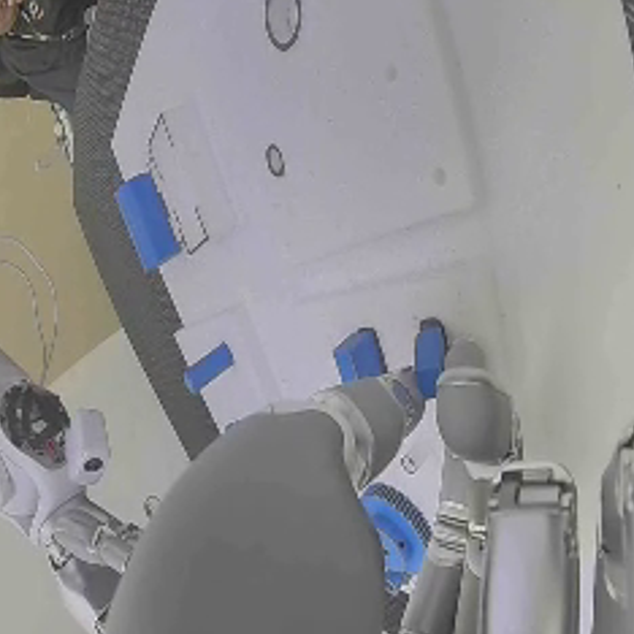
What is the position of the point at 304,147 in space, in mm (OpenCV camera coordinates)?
(-6, -56, 152)

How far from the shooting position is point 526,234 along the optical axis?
4.01 inches

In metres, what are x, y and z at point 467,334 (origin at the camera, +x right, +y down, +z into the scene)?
(0.053, 0.004, 0.125)

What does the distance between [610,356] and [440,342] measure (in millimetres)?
60

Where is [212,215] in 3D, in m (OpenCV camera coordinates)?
(-0.061, -0.049, 0.216)

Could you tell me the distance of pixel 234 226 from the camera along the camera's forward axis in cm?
22.4

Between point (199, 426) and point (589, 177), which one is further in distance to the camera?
point (199, 426)

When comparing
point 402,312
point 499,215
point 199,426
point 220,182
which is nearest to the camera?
point 499,215

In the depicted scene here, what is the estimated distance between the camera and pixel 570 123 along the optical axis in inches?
3.27

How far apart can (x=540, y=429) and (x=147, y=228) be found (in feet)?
0.924

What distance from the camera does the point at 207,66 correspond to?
188 mm

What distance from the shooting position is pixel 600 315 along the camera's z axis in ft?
0.300

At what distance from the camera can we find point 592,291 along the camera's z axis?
92 mm

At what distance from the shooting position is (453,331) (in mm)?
129

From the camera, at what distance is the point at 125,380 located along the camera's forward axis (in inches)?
57.06

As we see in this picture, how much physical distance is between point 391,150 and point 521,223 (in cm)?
4.7

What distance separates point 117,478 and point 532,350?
1.668 meters

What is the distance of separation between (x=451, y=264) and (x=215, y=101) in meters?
0.144

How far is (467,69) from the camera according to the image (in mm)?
98

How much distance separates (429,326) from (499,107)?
0.067 m

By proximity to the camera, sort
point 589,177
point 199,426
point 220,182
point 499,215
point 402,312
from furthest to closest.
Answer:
point 199,426 → point 220,182 → point 402,312 → point 499,215 → point 589,177

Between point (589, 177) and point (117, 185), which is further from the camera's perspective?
point (117, 185)

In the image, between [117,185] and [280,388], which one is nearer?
[280,388]
